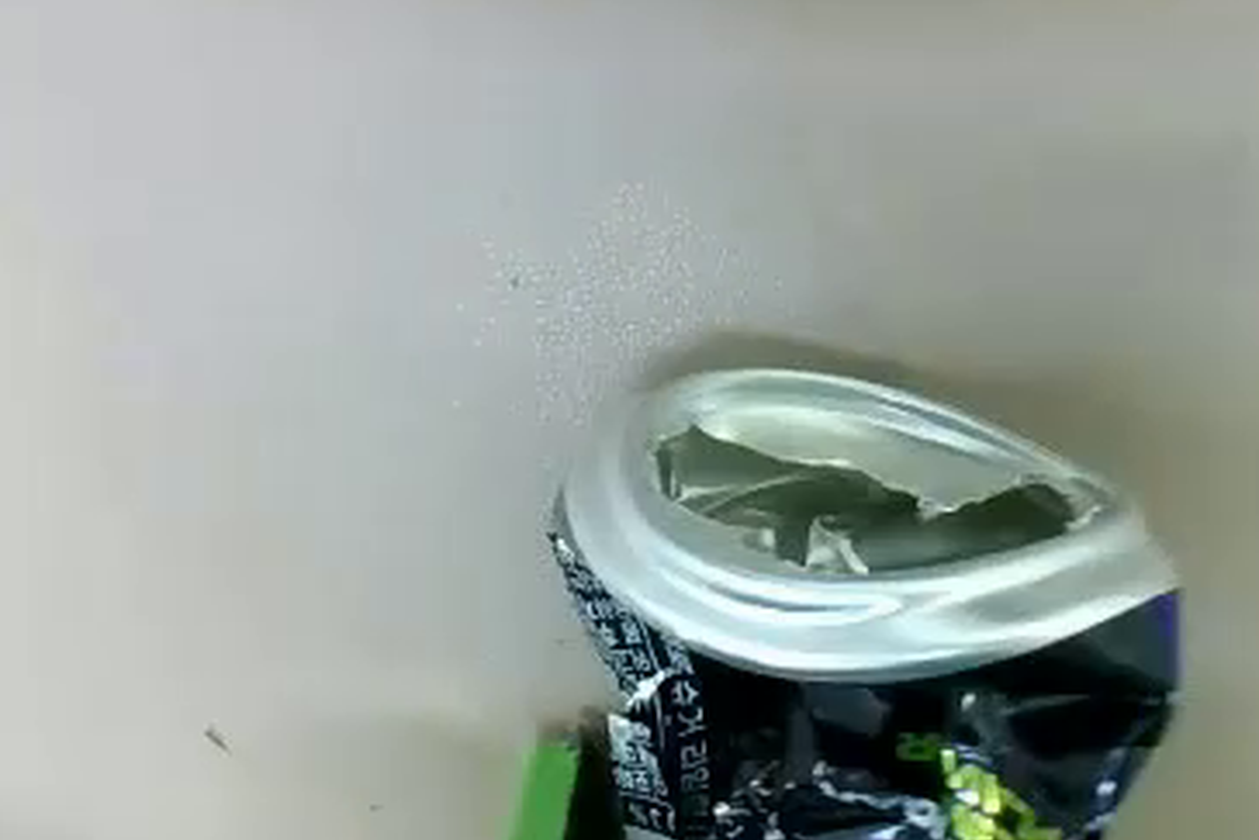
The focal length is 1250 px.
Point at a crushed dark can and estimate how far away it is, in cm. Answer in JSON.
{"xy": [883, 627], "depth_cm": 10.9}
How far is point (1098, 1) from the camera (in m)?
0.133
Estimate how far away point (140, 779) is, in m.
0.164
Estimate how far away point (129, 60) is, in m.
0.137
